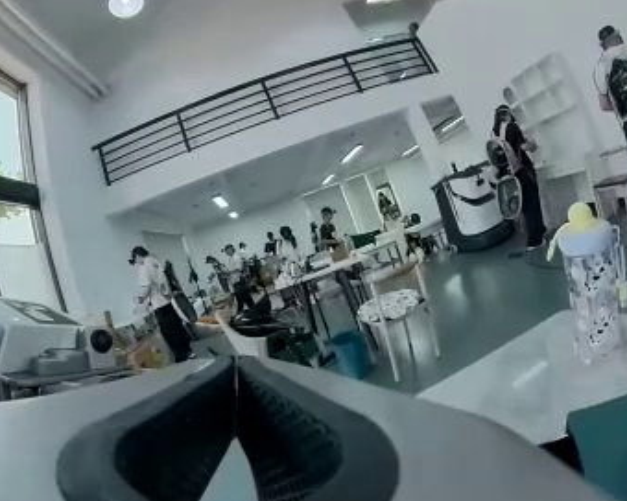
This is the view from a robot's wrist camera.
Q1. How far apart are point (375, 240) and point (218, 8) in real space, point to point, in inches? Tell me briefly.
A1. The estimated distance from point (218, 8) to point (375, 240) is 180.8 in.

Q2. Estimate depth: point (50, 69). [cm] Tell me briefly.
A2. From the viewpoint of this photo, point (50, 69) is 232.7 cm away.

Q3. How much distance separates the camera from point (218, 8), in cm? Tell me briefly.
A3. Point (218, 8) is at a depth of 337.1 cm.

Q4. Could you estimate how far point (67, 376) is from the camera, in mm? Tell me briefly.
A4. Along the camera's viewing axis, point (67, 376) is 118 mm out.

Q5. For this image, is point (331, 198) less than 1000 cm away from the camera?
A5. yes

